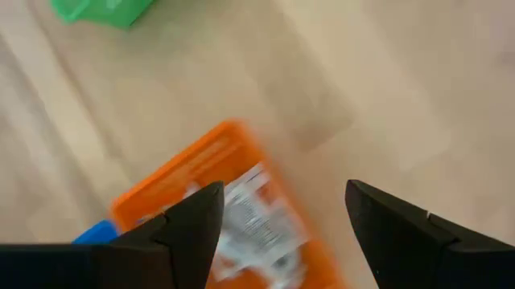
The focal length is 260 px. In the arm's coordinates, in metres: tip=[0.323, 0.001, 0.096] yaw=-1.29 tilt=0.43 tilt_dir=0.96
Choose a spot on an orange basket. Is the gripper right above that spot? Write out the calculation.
Orange basket: at (201, 173)
Spot straight below the gripper: (306, 166)
Offset right in the image ≈ -0.083 m
Offset up in the image ≈ -0.007 m
Image right, in the arm's axes = (cos(yaw), sin(yaw)) = (cos(-1.29), sin(-1.29)) = (0.277, -0.961)
Image up, in the arm's axes = (-sin(yaw), cos(yaw)) = (0.961, 0.277)
Move = offset right * image right + offset up * image up = -0.083 * (0.277, -0.961) + (-0.007) * (0.961, 0.277) = (-0.030, 0.078) m
New position = tip + move = (0.323, 0.001) + (-0.030, 0.078) = (0.293, 0.079) m
Length of the move = sqrt((-0.030)^2 + 0.078^2) = 0.084 m
Lined up (within 0.02 m)? 0.084 >= 0.02, so no
